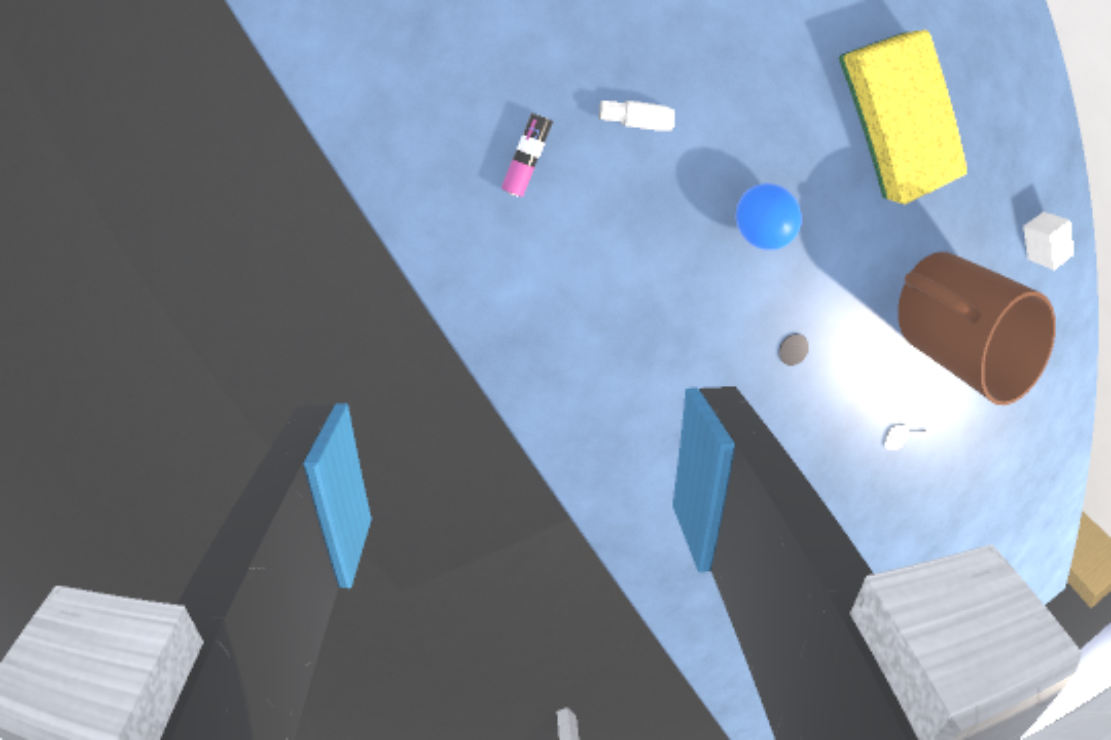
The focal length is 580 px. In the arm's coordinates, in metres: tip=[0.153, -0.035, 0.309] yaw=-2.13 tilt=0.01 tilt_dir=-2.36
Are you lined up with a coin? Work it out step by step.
Coin: pixel (793, 350)
Spot straight below the gripper: (503, 204)
Gap right in the picture ~ 0.207 m
Gap up in the picture ~ -0.106 m
Picture right, in the arm's axes = (cos(yaw), sin(yaw)) = (cos(-2.13), sin(-2.13)) = (-0.531, -0.848)
Picture up, in the arm's axes = (-sin(yaw), cos(yaw)) = (0.848, -0.531)
Move = gap right * picture right + gap up * picture up = 0.207 * (-0.531, -0.848) + (-0.106) * (0.848, -0.531) = (-0.200, -0.119) m
Goal = tip + move = (0.153, -0.035) + (-0.200, -0.119) = (-0.047, -0.154) m
Distance to move = sqrt((-0.200)**2 + (-0.119)**2) = 0.233 m
Lined up (within 0.02 m)? 0.233 >= 0.02, so no
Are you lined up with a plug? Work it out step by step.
Plug: pixel (638, 114)
Spot straight below the gripper: (503, 204)
Gap right in the picture ~ 0.082 m
Gap up in the picture ~ 0.056 m
Picture right, in the arm's axes = (cos(yaw), sin(yaw)) = (cos(-2.13), sin(-2.13)) = (-0.531, -0.848)
Picture up, in the arm's axes = (-sin(yaw), cos(yaw)) = (0.848, -0.531)
Move = gap right * picture right + gap up * picture up = 0.082 * (-0.531, -0.848) + 0.056 * (0.848, -0.531) = (0.004, -0.099) m
Goal = tip + move = (0.153, -0.035) + (0.004, -0.099) = (0.157, -0.134) m
Distance to move = sqrt(0.004**2 + (-0.099)**2) = 0.099 m
Lined up (within 0.02 m)? 0.099 >= 0.02, so no
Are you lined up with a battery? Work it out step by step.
Battery: pixel (527, 155)
Spot straight below the gripper: (503, 204)
Gap right in the picture ~ 0.015 m
Gap up in the picture ~ 0.031 m
Picture right, in the arm's axes = (cos(yaw), sin(yaw)) = (cos(-2.13), sin(-2.13)) = (-0.531, -0.848)
Picture up, in the arm's axes = (-sin(yaw), cos(yaw)) = (0.848, -0.531)
Move = gap right * picture right + gap up * picture up = 0.015 * (-0.531, -0.848) + 0.031 * (0.848, -0.531) = (0.018, -0.029) m
Goal = tip + move = (0.153, -0.035) + (0.018, -0.029) = (0.171, -0.064) m
Distance to move = sqrt(0.018**2 + (-0.029)**2) = 0.034 m
Lined up (within 0.02 m)? 0.034 >= 0.02, so no
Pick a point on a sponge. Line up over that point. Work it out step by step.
Sponge: pixel (906, 114)
Spot straight below the gripper: (503, 204)
Gap right in the picture ~ 0.268 m
Gap up in the picture ~ 0.072 m
Picture right, in the arm's axes = (cos(yaw), sin(yaw)) = (cos(-2.13), sin(-2.13)) = (-0.531, -0.848)
Picture up, in the arm's axes = (-sin(yaw), cos(yaw)) = (0.848, -0.531)
Move = gap right * picture right + gap up * picture up = 0.268 * (-0.531, -0.848) + 0.072 * (0.848, -0.531) = (-0.081, -0.265) m
Goal = tip + move = (0.153, -0.035) + (-0.081, -0.265) = (0.072, -0.300) m
Distance to move = sqrt((-0.081)**2 + (-0.265)**2) = 0.277 m
Lined up already (within 0.02 m)? 0.277 >= 0.02, so no
